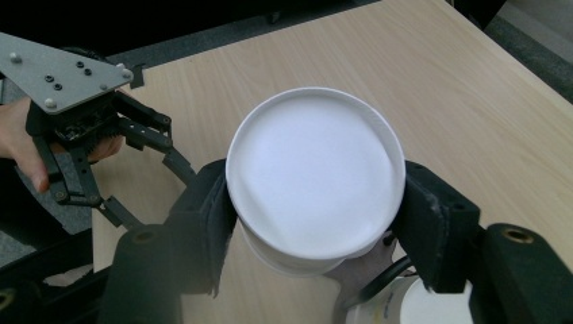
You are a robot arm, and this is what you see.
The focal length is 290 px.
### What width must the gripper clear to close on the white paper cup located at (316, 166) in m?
Around 0.051 m

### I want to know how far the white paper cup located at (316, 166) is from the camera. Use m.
Around 0.087 m

